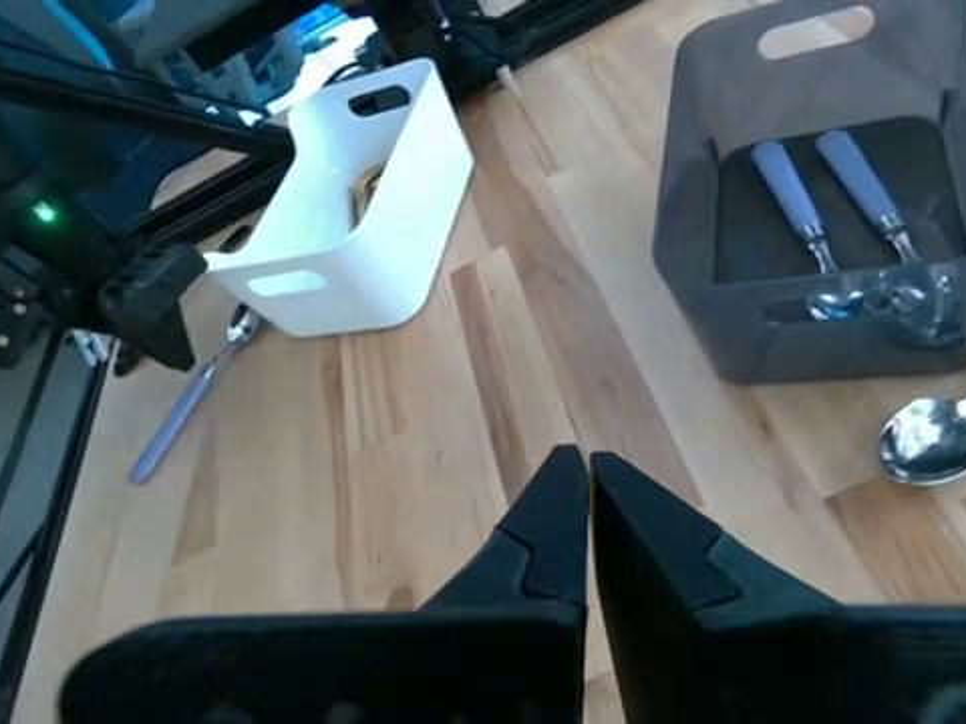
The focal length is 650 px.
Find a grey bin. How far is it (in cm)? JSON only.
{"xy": [890, 87], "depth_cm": 36.1}
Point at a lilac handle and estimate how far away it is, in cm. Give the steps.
Location: (159, 443)
Edges: (134, 483), (214, 363)
Apparent span = √((214 − 134)² + (483 − 363)²) = 144 px
Real span ≈ 10.0 cm
Depth = focal length × real span / apparent span = 650 × 10.0 / 144 = 45.1 cm
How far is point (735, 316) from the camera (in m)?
0.262
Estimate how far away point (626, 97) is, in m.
0.495
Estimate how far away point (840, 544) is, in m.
0.258
